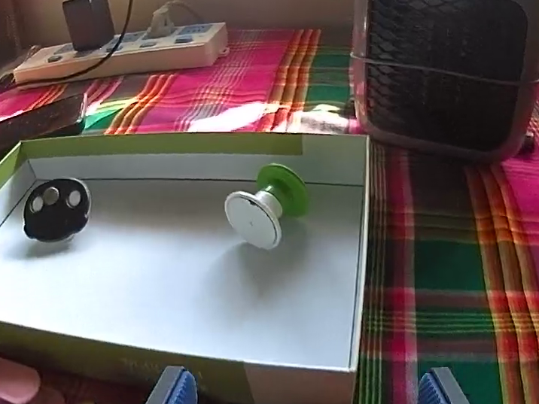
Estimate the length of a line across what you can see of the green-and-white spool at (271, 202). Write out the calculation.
True size ≈ 4.1 cm
Endpoints: (239, 233), (299, 177)
Size in pixels = √((299 - 239)² + (233 - 177)²) = 82 px
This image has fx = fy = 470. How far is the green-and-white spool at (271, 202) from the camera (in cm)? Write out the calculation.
Distance = focal length · true size / size in pixels = 470 · 4.1 / 82 = 23.5 cm
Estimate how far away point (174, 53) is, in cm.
42.2
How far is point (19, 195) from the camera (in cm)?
28.4
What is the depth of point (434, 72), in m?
0.250
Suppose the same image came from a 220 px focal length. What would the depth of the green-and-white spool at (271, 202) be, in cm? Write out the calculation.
Distance = focal length · true size / size in pixels = 220 · 4.1 / 82 = 11.0 cm
